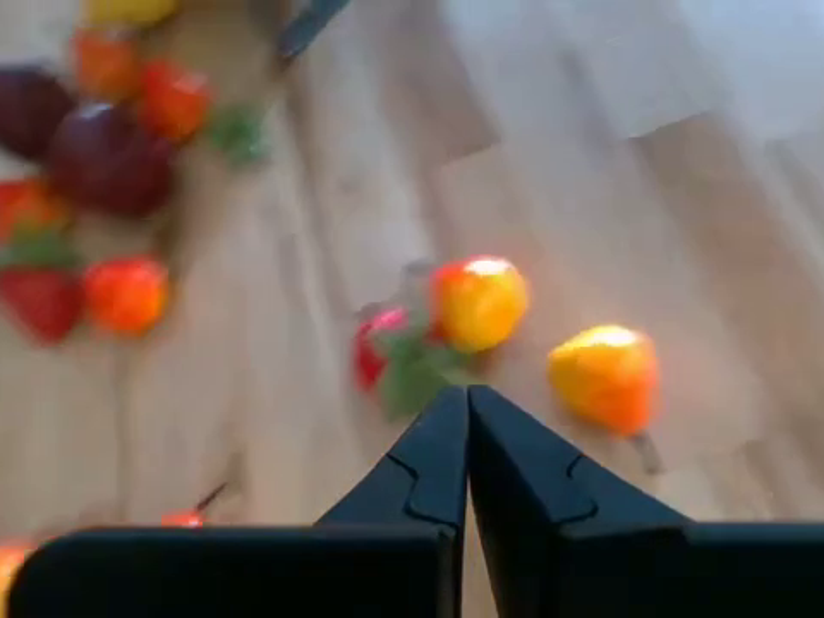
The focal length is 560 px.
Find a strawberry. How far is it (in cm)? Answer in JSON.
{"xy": [40, 292], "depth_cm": 22.2}
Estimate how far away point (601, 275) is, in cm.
19.8
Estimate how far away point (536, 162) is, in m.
0.220
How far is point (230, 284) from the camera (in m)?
0.230
